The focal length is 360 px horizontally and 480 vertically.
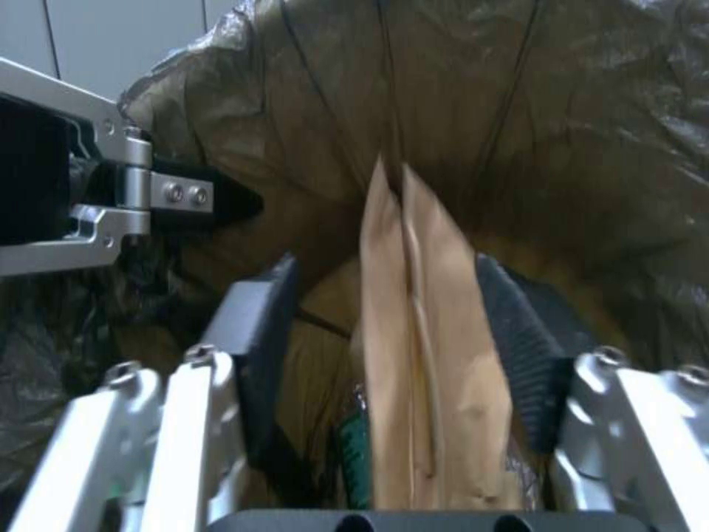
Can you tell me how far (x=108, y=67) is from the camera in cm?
134.9

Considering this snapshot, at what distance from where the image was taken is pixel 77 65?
1308 millimetres

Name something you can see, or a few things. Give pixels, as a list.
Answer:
- paper bag (421, 333)

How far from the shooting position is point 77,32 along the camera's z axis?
128.7 centimetres
